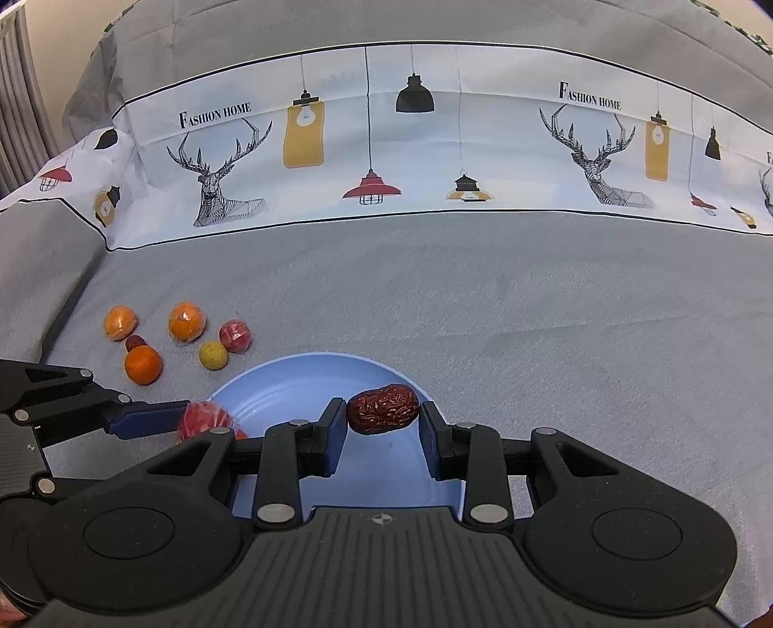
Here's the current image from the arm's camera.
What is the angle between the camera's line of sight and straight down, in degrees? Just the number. 44
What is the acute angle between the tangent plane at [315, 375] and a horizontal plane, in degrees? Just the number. 43
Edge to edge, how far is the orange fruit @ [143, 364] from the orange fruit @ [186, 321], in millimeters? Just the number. 26
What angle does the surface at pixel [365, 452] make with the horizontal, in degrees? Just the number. 2
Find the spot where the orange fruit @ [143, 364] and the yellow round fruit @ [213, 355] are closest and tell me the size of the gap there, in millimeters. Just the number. 44
